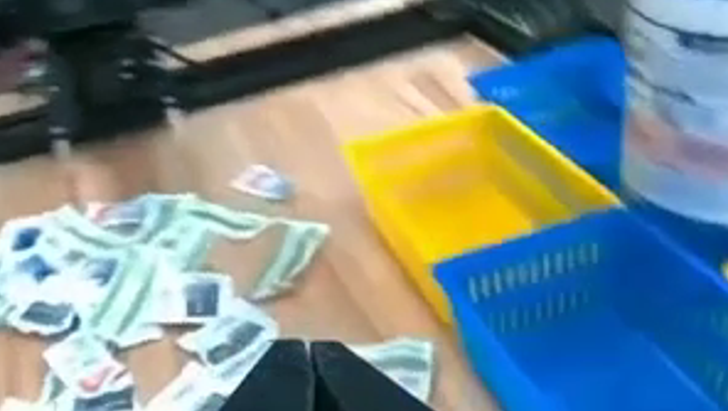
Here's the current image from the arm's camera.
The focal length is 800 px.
Give me the range from the camera to pixel x=694, y=299. Report lengths in inches.
approx. 15.9 inches

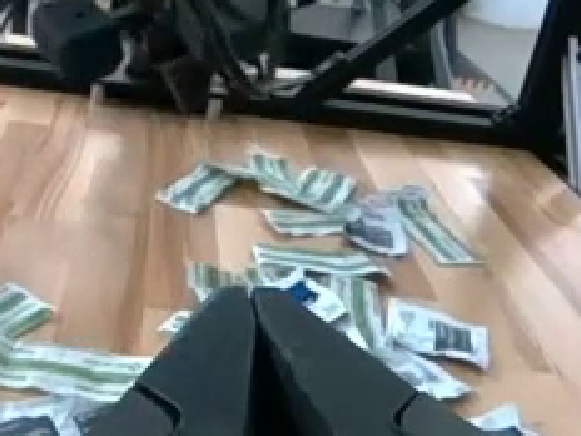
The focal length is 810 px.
Give me the range from the camera to pixel x=567, y=68. Report lengths in inches.
approx. 30.0 inches

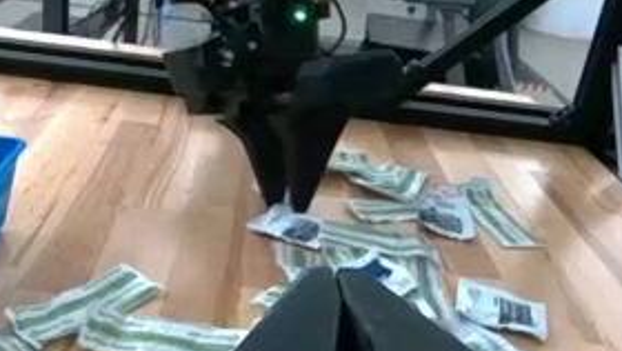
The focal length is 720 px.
Give me the range from the camera to pixel x=112, y=283. Report lengths in inches.
approx. 16.2 inches

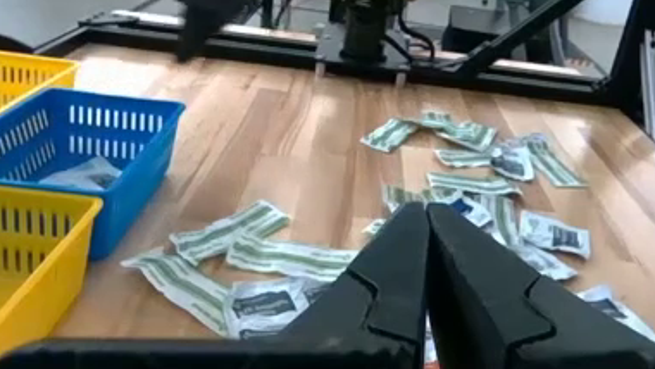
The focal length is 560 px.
Give me the range from the camera to pixel x=471, y=156. Report lengths in inches.
approx. 21.7 inches

